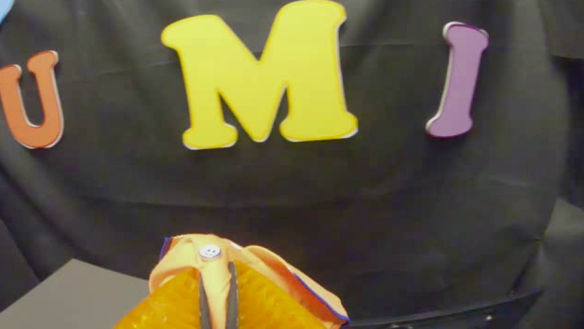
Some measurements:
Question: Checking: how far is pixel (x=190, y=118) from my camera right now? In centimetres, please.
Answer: That's 58.9 centimetres.

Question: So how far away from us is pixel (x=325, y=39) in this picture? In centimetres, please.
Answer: It's 51.3 centimetres away.

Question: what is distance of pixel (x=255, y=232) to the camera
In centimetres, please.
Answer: Somewhere near 70.5 centimetres.

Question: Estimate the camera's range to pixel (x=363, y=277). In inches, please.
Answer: That's 30.7 inches.

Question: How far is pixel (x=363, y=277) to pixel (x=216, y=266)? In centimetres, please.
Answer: It's about 76.1 centimetres.

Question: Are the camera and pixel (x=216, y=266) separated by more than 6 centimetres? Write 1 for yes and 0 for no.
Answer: 1

